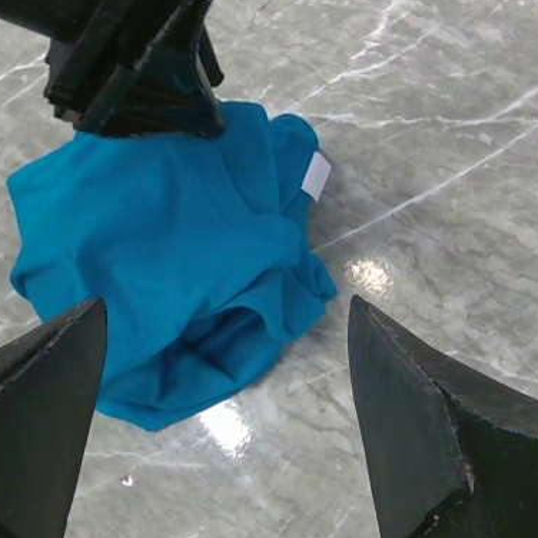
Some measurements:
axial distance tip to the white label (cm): 18
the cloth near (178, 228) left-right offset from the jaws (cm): left by 3
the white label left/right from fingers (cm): right by 5
